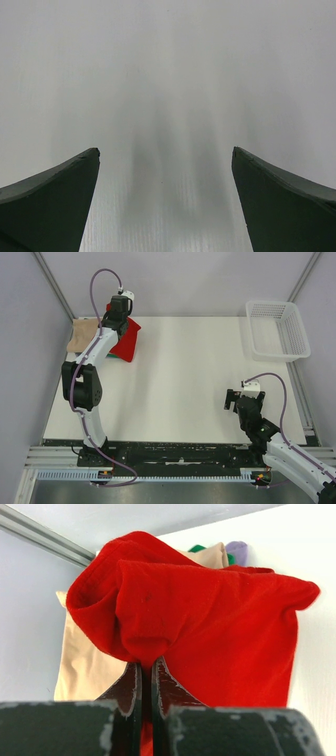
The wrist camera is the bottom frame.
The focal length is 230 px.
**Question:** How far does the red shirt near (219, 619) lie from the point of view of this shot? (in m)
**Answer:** It's about 0.168 m away.

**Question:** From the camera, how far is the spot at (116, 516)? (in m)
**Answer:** Roughly 0.366 m.

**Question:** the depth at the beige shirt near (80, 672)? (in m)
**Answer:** The beige shirt near (80, 672) sits about 0.322 m away.

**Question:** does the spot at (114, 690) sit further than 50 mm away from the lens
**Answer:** yep

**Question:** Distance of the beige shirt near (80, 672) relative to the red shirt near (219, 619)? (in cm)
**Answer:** Roughly 23.6 cm in a straight line.

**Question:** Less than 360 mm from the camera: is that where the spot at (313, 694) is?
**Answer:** yep

